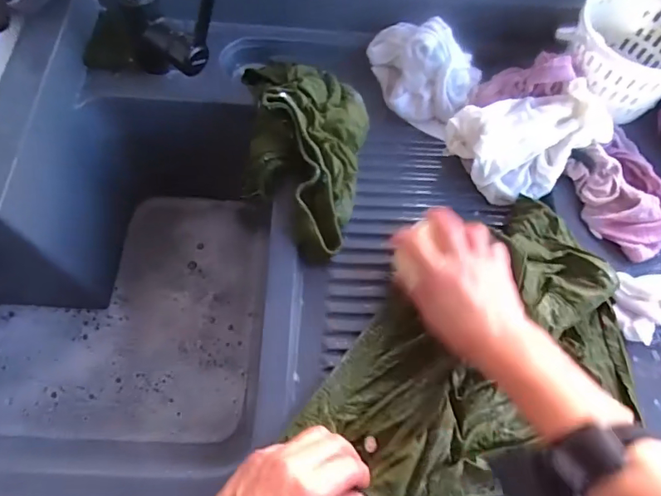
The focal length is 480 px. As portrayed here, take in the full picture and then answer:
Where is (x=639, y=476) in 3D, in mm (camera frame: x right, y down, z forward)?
(189, 140, 296)

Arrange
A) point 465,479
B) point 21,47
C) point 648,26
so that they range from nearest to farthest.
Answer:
point 465,479, point 21,47, point 648,26

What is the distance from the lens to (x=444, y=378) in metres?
0.436

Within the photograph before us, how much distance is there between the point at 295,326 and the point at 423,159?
0.816ft

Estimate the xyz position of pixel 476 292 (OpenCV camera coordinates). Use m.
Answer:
(0.128, 0.039, 0.423)

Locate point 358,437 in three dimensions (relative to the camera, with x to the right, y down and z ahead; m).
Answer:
(0.024, 0.163, 0.414)

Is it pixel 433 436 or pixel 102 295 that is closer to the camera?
pixel 433 436

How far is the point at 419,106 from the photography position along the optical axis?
1.858 feet

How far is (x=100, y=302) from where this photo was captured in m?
0.627

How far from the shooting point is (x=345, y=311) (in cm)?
47.4

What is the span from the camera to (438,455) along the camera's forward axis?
415 millimetres

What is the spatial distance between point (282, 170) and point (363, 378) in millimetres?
230

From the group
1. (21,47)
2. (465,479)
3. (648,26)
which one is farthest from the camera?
(648,26)

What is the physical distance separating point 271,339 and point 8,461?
266 mm

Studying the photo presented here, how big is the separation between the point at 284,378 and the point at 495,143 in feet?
1.054

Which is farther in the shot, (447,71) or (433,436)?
(447,71)

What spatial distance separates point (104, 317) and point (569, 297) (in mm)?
556

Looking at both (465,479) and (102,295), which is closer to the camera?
(465,479)

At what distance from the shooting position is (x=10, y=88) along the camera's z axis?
48.3 centimetres

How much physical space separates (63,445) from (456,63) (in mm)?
631

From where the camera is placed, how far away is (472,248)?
1.492 ft

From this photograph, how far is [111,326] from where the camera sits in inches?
24.76

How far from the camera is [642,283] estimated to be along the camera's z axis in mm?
480
